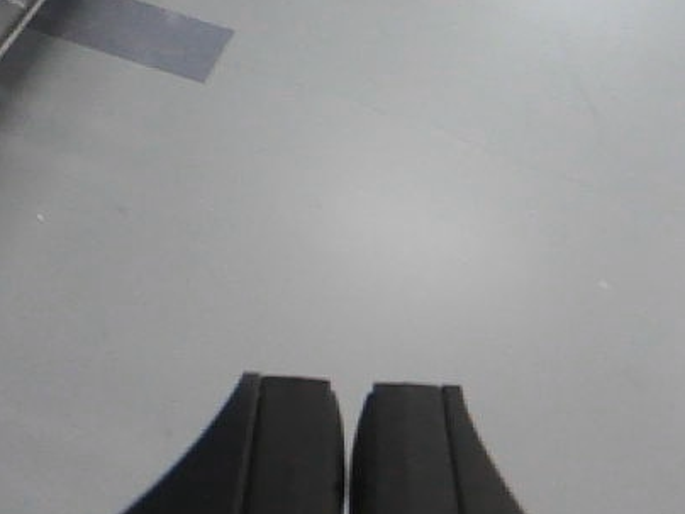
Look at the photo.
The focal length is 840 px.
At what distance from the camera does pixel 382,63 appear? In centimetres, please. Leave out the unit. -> 145
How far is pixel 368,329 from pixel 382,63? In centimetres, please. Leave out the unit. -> 51
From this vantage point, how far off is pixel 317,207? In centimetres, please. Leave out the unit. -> 129
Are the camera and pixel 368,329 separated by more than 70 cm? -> Yes.
